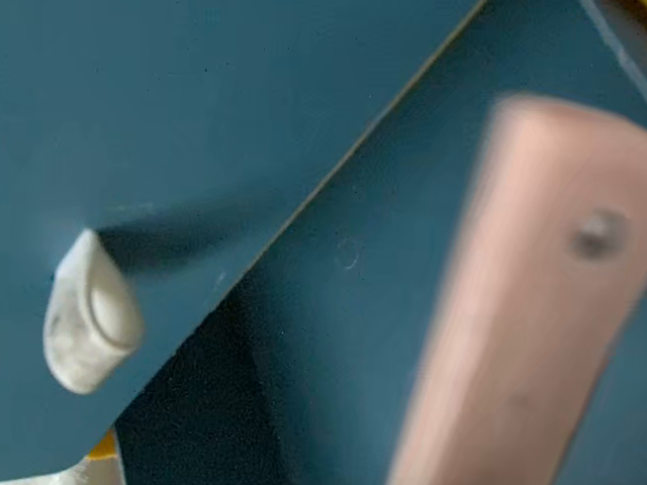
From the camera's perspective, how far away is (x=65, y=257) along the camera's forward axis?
0.13 m

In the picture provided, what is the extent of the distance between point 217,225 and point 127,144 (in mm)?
28

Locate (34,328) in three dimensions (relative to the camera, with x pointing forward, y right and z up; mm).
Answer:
(147, -53, -15)

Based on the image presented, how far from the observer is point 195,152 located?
0.12 meters

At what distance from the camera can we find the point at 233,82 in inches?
4.24

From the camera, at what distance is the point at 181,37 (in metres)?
0.10

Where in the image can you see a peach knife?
(534,360)

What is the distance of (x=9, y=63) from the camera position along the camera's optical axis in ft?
0.32

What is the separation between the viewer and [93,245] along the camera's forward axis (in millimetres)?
126

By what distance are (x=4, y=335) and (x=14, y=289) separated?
15 millimetres

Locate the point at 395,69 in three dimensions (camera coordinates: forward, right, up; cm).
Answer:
(11.7, 1.3, 2.8)

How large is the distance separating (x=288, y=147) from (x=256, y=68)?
0.068 ft

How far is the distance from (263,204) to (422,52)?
0.04m

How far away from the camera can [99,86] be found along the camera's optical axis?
101 millimetres

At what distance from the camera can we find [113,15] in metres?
0.09
